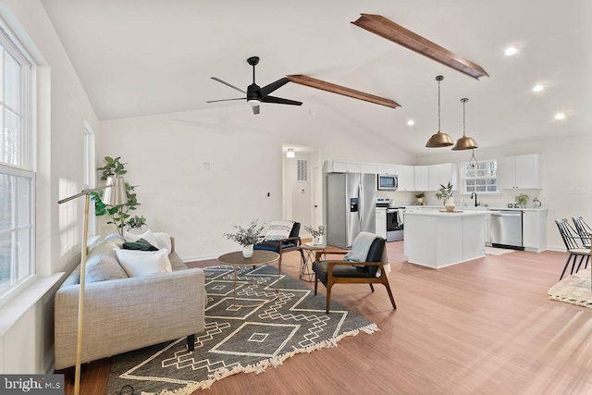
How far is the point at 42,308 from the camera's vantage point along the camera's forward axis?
1.75 meters

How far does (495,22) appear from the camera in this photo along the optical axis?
3338 millimetres

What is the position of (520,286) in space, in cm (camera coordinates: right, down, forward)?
(289, 115, 359)

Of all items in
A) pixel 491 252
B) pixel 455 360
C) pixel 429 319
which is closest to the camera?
pixel 455 360

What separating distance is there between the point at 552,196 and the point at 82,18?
793 centimetres

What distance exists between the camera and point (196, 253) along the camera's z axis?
5.12 m

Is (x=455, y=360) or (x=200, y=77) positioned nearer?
(x=455, y=360)

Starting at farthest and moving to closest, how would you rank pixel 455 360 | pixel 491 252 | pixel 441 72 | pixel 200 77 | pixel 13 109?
pixel 491 252, pixel 441 72, pixel 200 77, pixel 455 360, pixel 13 109

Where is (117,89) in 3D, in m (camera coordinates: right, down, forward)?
(-2.14, -1.30, 3.33)

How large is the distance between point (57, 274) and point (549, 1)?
17.3ft

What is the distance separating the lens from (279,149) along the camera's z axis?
5992 millimetres

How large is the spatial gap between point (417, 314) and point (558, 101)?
4569 mm

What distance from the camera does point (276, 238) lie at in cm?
454

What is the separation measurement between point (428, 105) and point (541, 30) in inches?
86.3

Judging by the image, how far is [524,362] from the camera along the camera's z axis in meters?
2.01

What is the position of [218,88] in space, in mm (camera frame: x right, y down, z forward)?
(-1108, -1565, 3994)

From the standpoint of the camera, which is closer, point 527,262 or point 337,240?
point 527,262

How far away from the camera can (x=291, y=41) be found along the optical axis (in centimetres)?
296

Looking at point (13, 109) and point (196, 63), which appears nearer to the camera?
point (13, 109)

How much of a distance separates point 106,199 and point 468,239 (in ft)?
17.6

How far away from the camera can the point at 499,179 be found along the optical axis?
20.9 feet

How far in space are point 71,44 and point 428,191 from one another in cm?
822

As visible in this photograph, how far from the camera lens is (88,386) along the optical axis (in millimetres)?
1801
